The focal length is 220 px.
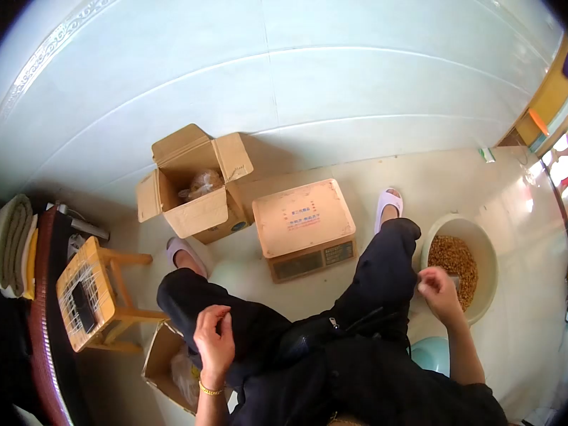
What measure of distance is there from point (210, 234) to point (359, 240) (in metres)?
0.617

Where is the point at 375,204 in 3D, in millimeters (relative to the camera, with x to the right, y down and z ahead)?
(416, -41, 942)

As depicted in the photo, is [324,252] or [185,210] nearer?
[185,210]

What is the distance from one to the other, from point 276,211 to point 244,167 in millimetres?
230

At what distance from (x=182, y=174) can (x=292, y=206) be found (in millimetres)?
431

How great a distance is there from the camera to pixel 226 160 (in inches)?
25.31

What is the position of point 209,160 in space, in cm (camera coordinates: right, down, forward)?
(-28.7, -20.6, 80.1)

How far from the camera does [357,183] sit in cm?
97.5

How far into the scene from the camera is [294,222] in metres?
0.780

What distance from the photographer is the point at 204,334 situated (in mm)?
313

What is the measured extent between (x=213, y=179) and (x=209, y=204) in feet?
0.748

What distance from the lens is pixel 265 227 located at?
768 millimetres

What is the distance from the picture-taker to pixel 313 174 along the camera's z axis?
39.03 inches

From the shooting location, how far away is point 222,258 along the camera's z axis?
86.7cm

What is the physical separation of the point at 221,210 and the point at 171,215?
15.8 centimetres

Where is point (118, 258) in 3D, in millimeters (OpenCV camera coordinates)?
(-641, 169, 660)

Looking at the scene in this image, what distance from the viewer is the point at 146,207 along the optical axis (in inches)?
23.52

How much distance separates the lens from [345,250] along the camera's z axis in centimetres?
77.3

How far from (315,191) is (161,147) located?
570mm
